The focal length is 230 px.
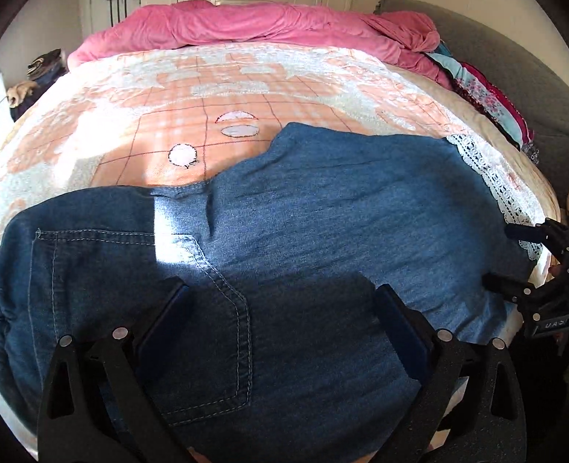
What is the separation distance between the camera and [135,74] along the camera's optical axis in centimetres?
28.6

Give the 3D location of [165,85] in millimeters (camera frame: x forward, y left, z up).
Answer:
(247, 176, 215)

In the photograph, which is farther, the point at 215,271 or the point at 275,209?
the point at 275,209

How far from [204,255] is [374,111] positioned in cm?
28.7

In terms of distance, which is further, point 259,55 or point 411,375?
point 259,55

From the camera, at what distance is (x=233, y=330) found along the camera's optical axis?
0.304 ft

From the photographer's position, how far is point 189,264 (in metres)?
0.106

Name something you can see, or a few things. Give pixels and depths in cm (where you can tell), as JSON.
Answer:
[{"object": "white lace hem", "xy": [497, 183]}, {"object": "pink duvet", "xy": [264, 25]}, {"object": "fleecy peach-and-white blanket", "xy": [135, 138], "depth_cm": 17.1}, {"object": "bed", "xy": [245, 88], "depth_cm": 25.1}, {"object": "denim pants", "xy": [300, 249], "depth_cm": 11.8}]

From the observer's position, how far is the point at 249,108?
219 millimetres

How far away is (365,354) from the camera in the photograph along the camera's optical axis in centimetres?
9.2

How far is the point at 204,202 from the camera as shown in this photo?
12.5 cm

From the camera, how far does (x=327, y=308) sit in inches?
4.07

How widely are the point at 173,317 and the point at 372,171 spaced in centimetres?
16.3

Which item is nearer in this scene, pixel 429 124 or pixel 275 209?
pixel 275 209

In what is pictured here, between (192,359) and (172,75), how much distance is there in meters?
0.400

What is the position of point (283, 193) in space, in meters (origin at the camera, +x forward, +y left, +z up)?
(0.134, 0.001, 0.023)

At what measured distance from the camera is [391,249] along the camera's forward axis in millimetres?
126

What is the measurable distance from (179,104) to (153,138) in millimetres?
75
